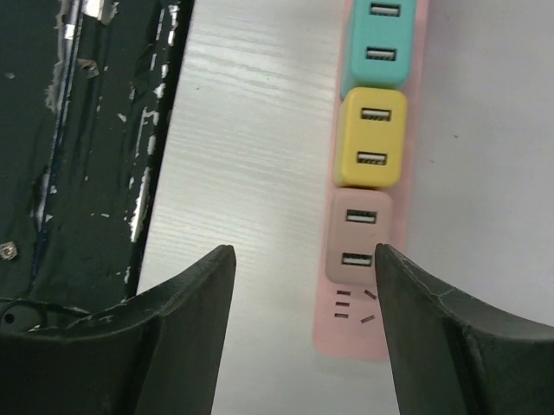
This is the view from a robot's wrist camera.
**Question:** Does the yellow plug come in narrower than 45 mm? True or false?
**Answer:** true

**Question:** Where is the yellow plug vertically in the frame compared to the pink socket strip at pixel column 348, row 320, up or down?
**Answer:** up

**Question:** If we moved the yellow plug instead of the camera, which way sideways would it need to go to be horizontally centred in the photo?
**Answer:** left

